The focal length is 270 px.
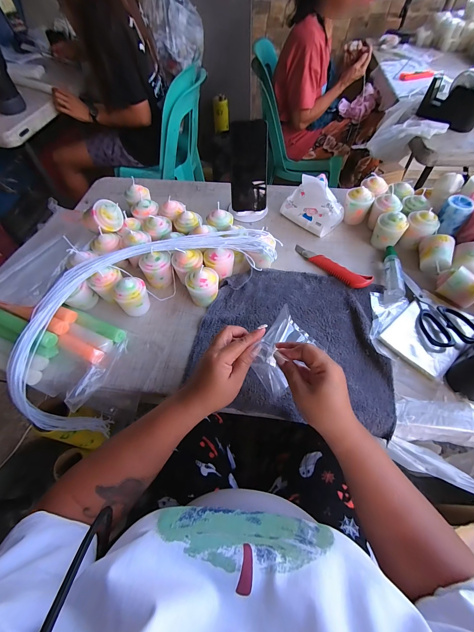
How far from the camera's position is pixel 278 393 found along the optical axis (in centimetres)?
39.6

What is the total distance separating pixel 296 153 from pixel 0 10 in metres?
1.576

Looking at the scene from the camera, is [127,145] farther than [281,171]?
No

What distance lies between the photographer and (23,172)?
121.7 cm

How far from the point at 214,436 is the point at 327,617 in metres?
0.405

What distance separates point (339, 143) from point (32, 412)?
150.0cm

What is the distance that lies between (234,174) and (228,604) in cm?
62.0

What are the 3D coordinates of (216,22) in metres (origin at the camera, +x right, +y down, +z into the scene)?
(-0.113, -1.629, 1.472)

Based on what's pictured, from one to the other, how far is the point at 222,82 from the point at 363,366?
2024mm

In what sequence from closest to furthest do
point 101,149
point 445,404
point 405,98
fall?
point 445,404 → point 405,98 → point 101,149

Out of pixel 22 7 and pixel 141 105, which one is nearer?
pixel 141 105

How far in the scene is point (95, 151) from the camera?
122.7cm

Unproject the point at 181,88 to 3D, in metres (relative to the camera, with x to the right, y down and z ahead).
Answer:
(-0.221, -0.901, 1.049)

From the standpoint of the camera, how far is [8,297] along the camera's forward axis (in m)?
0.467

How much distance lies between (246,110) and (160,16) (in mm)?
644

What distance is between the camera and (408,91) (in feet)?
3.378

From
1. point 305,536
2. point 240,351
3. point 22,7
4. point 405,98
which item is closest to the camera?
point 305,536

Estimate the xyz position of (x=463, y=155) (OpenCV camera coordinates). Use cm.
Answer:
(69.1, -49.0, 81.0)

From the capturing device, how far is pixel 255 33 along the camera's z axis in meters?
1.521

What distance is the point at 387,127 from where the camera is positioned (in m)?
0.954

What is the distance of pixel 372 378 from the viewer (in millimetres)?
413

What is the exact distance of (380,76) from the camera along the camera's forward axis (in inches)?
47.44

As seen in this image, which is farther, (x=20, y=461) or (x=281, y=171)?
(x=281, y=171)
